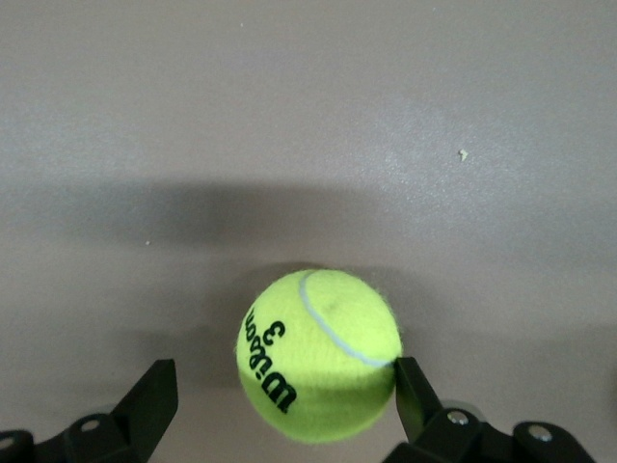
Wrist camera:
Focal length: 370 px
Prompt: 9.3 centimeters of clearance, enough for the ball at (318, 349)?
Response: Yes.

